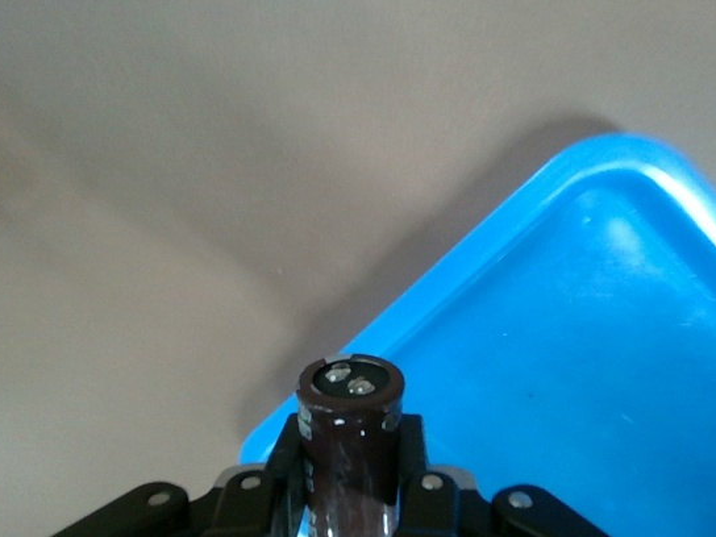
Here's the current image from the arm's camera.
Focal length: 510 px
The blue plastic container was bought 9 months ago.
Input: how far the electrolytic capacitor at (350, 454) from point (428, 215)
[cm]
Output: approx 14.0 centimetres
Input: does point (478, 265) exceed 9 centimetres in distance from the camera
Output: yes
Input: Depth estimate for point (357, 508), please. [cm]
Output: About 12.8 centimetres from the camera.
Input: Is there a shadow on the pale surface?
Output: Yes, there is.
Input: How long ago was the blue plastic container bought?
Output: 9 months ago
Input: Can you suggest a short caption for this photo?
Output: Gripper holding a small cylinder
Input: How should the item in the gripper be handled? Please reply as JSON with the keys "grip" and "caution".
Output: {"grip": "Hold it gently around its sides", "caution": "Avoid touching or bridging the two metal terminals on the end"}
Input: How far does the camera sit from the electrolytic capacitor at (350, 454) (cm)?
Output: Depth: 12.4 centimetres.
